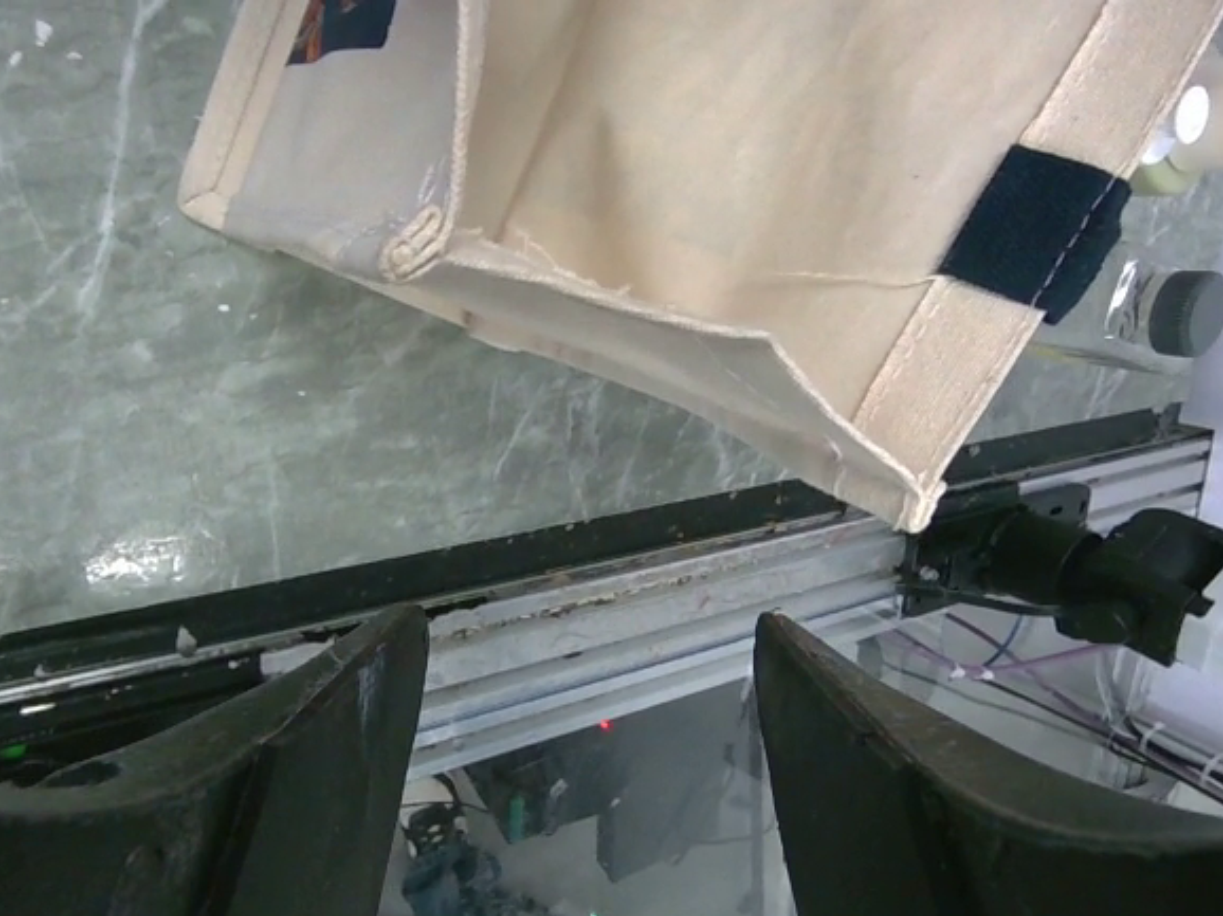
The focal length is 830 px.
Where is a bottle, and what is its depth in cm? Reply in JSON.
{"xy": [1150, 316], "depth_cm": 34.7}
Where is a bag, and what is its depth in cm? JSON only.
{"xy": [800, 221], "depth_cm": 24.8}
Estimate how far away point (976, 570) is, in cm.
58.9
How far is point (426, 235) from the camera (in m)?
0.113
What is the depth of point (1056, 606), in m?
0.540
